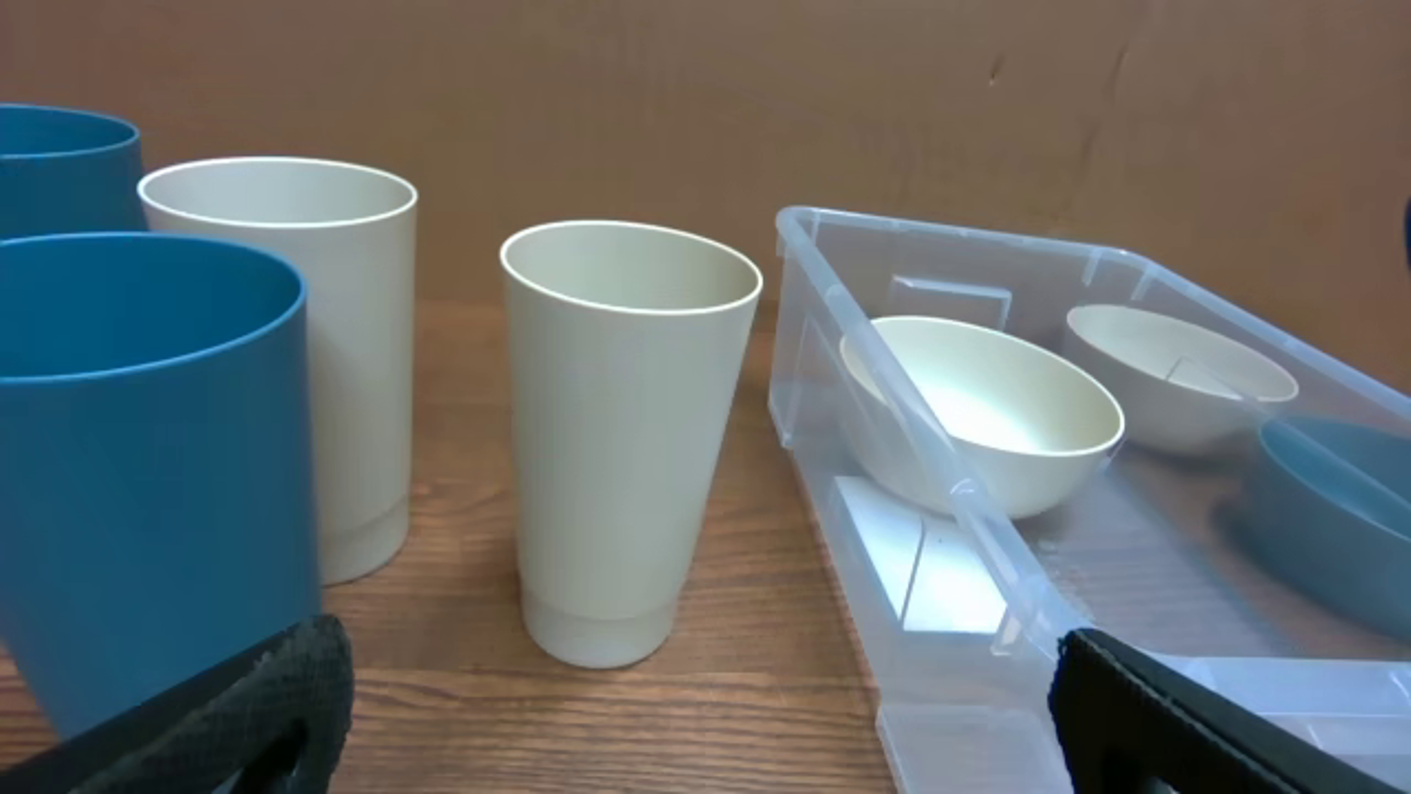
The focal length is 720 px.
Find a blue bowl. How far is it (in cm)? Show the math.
Pixel: (1326, 528)
Opposite edges: (1319, 601), (1355, 426)
Size in the image = sqrt((1355 - 1319)**2 + (601 - 426)**2) = 179 px
Physical size ~ 9.5 cm
Depth = focal length * physical size / size in the image = 720 * 9.5 / 179 = 38.2 cm
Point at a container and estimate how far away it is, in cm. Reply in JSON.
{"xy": [1262, 636], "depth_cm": 37.4}
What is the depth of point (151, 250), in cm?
22.0
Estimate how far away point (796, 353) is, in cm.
44.8
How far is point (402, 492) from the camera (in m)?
0.328
